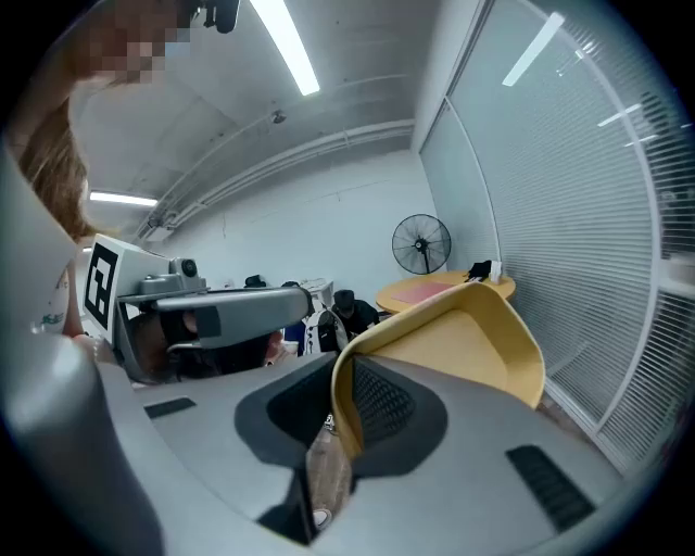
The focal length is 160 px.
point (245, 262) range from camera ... 2.69 m
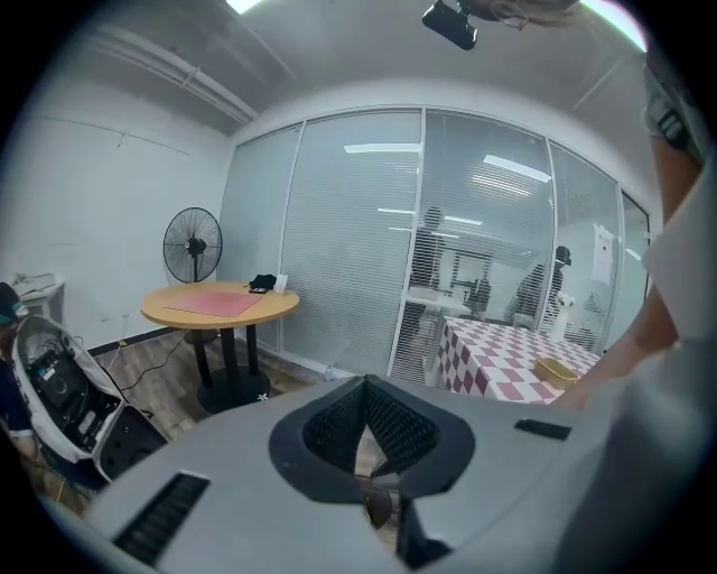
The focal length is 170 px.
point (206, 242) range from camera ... 1.41 m
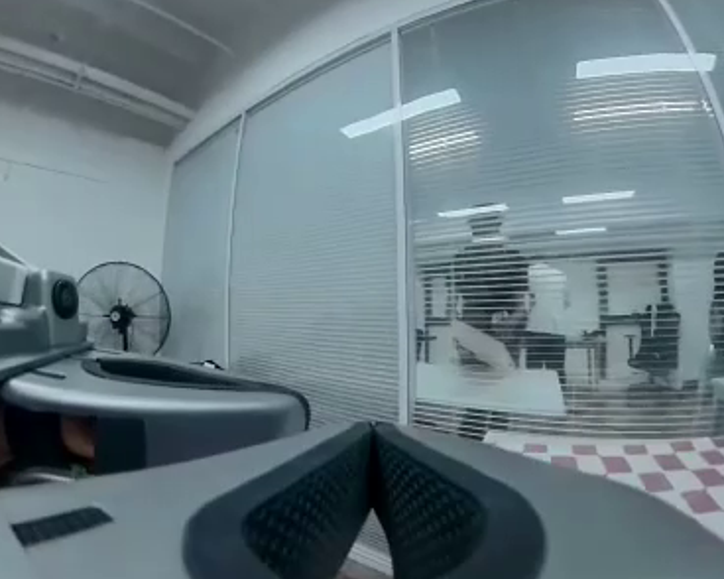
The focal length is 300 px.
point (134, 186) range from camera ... 2.09 m
